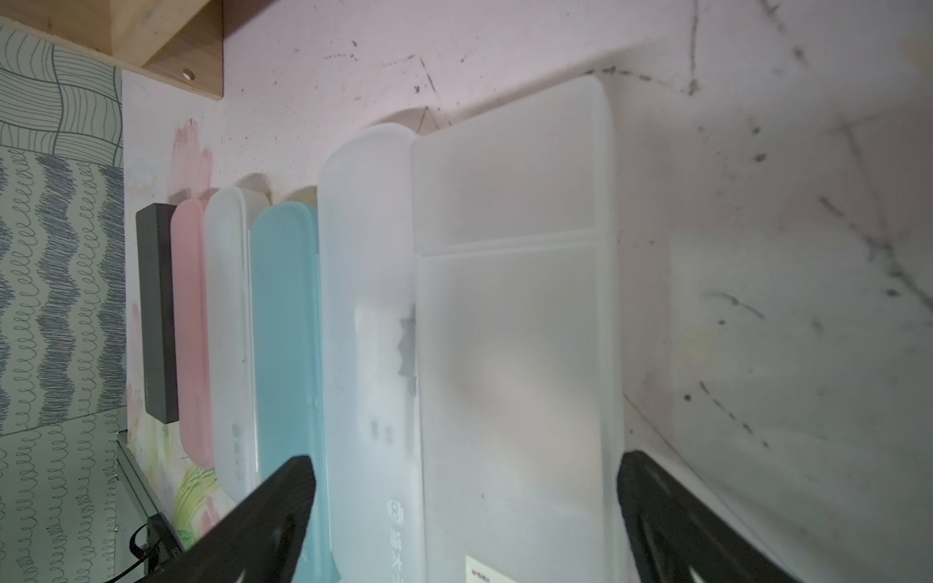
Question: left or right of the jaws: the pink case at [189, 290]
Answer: left

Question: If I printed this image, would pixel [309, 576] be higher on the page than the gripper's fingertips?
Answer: no

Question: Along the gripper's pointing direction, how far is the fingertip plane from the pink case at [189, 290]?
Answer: 188 mm

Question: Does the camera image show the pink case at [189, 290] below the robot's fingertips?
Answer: no

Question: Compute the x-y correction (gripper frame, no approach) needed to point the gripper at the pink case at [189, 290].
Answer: 239 mm left, 43 mm down

